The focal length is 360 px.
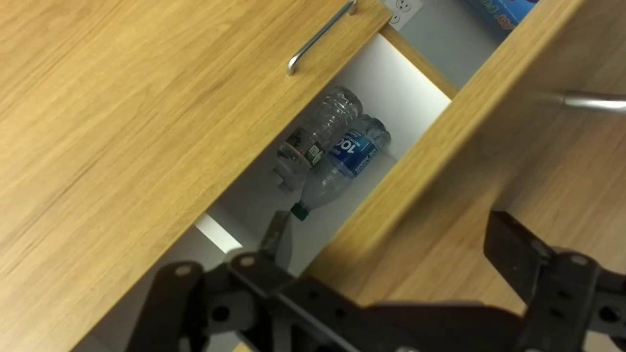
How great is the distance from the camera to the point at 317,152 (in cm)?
59.6

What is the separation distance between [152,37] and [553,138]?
37.6 cm

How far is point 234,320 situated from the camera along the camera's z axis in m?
0.115

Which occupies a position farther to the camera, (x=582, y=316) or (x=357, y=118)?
(x=357, y=118)

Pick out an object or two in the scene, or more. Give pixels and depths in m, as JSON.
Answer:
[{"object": "door", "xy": [440, 195], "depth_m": 0.138}]

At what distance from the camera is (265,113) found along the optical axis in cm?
38.2

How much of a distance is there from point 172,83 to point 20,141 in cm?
15.5

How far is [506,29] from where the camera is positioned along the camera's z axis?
733mm

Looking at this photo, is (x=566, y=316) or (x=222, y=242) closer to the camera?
(x=566, y=316)

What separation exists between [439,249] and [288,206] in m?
0.524

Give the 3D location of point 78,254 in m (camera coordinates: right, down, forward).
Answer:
(-0.226, 0.075, 0.344)

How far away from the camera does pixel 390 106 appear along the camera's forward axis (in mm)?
555

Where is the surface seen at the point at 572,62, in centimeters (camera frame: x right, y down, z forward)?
(10.5, -4.7, 14.6)

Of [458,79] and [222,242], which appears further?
[458,79]

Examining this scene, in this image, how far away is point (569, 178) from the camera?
0.544 feet

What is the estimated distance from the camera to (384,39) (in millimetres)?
431

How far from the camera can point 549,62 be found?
141 millimetres
